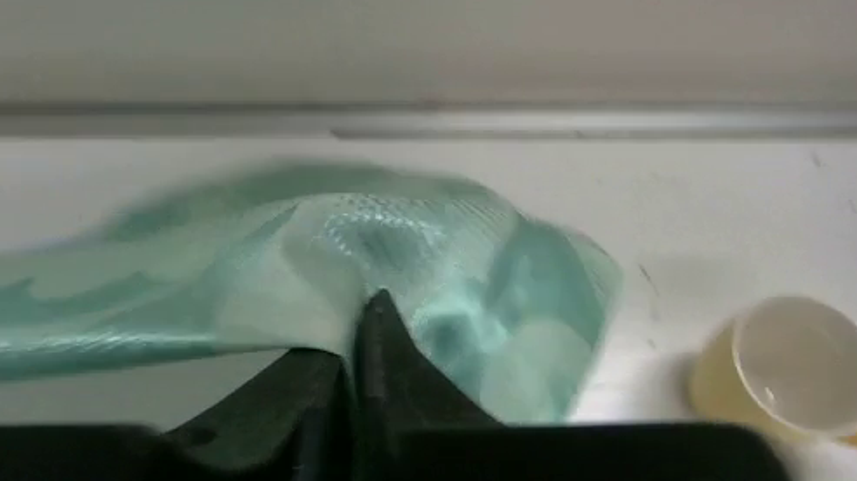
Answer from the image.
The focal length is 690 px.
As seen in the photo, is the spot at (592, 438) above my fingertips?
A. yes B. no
B.

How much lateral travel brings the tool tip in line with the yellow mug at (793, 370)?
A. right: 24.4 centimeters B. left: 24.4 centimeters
A.

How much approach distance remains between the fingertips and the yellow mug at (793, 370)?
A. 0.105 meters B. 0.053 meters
A.

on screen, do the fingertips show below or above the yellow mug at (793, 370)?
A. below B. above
B.

